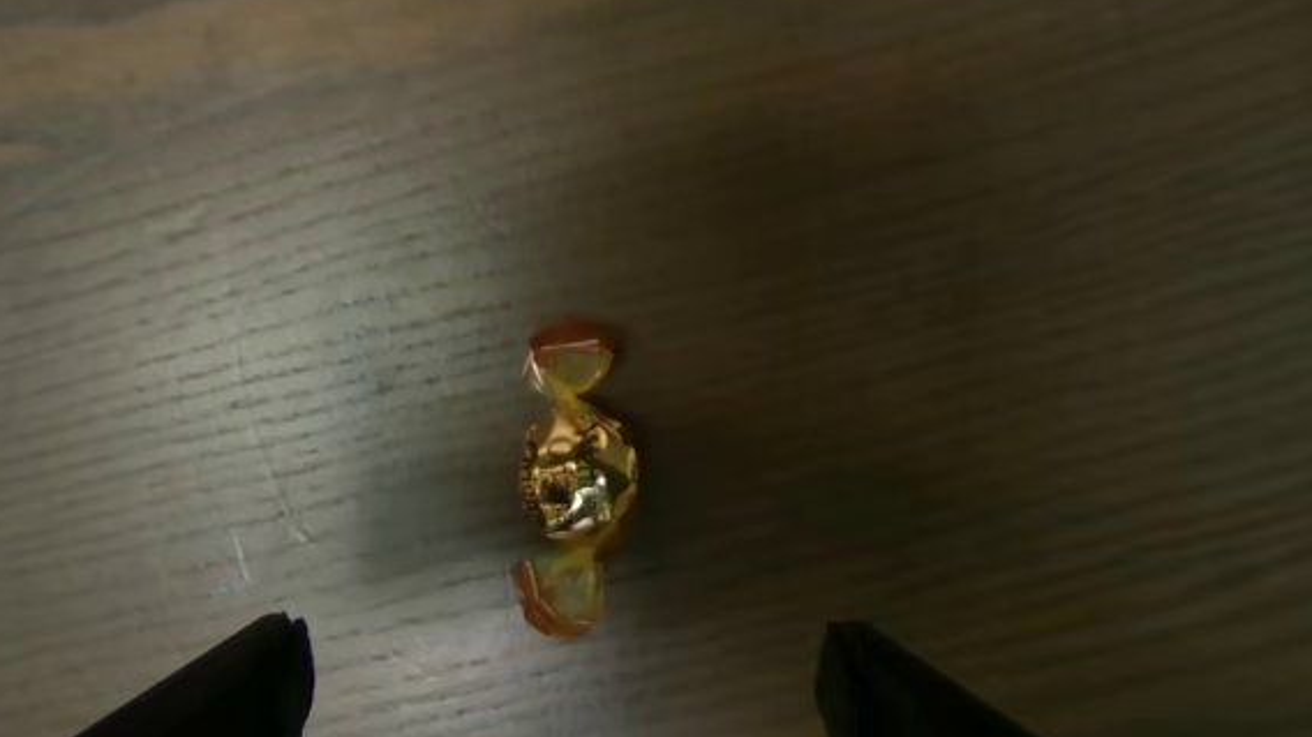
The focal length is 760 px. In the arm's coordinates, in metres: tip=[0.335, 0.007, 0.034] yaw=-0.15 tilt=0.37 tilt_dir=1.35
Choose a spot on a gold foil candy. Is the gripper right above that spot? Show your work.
Gold foil candy: pixel (578, 477)
Where the gripper would land: (571, 536)
Error right in the image ≈ 0.001 m
Error up in the image ≈ 0.010 m
Image right, in the arm's axes = (cos(yaw), sin(yaw)) = (cos(-0.15), sin(-0.15)) = (0.989, -0.149)
Image up, in the arm's axes = (-sin(yaw), cos(yaw)) = (0.149, 0.989)
Move = error right × image right + error up × image up = 0.001 × (0.989, -0.149) + 0.010 × (0.149, 0.989) = (0.002, 0.010) m
Target = tip + move = (0.335, 0.007) + (0.002, 0.010) = (0.337, 0.017) m
Length of the move = √(0.002² + 0.010²) = 0.010 m
Lined up (within 0.02 m)? 0.010 < 0.02, so yes
